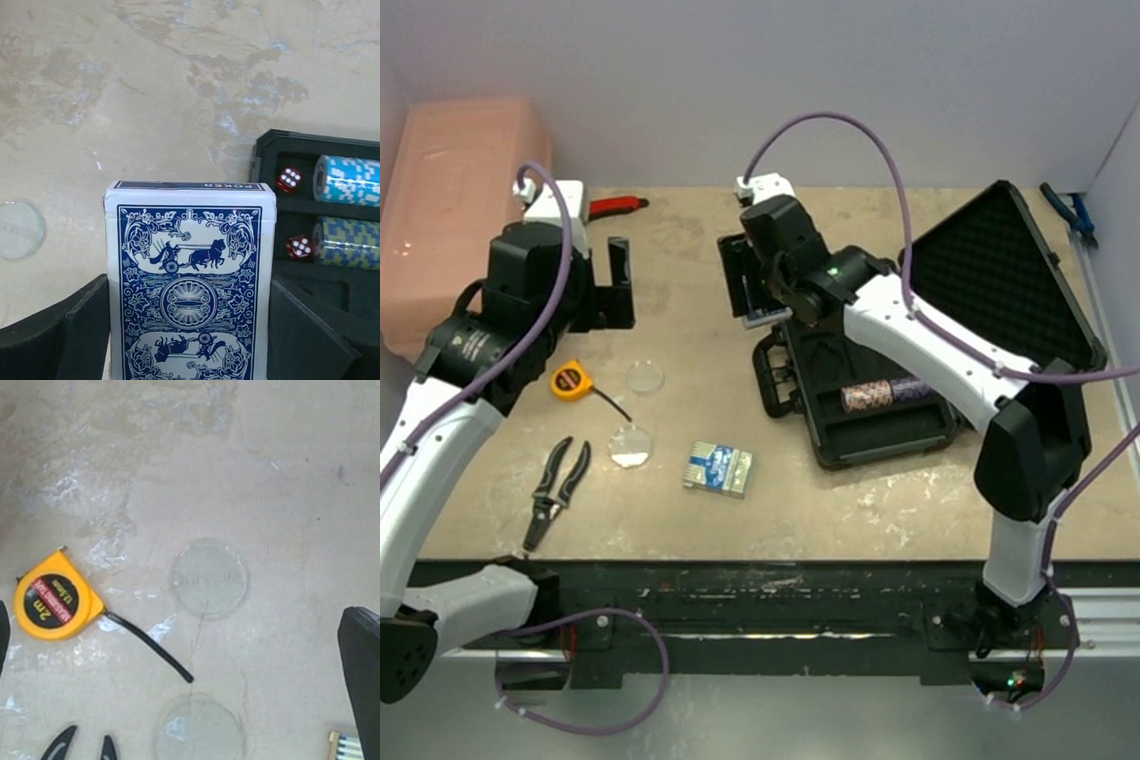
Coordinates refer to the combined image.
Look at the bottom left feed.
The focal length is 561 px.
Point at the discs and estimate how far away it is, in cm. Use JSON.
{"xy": [209, 579], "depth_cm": 43.2}
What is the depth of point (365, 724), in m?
0.126
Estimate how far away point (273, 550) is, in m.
0.440
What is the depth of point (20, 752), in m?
0.404
